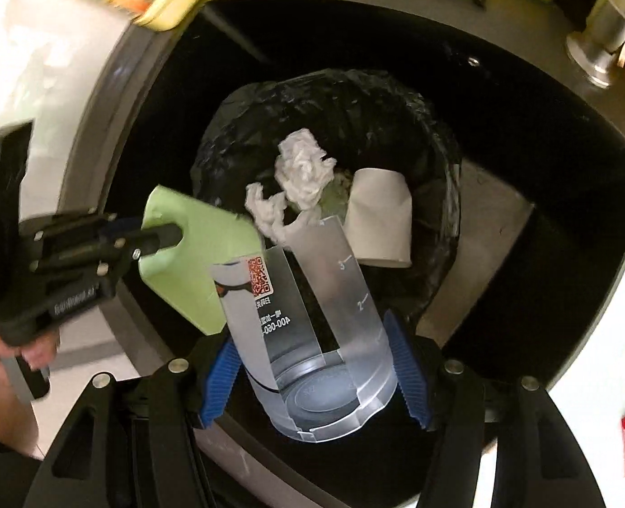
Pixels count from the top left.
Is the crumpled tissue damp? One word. Unknown
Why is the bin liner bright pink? The bin liner is actually black, not pink.
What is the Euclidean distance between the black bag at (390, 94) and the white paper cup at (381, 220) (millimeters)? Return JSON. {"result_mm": 109}
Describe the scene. A gripper with blue pads holds a clear plastic container over a dark bin lined with a black bag. Crumpled white tissue and a pale paper cup lie in the bag. At the left, a hand is near another black gripper, next to a light green object.
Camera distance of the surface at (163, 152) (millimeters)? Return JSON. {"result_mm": 277}
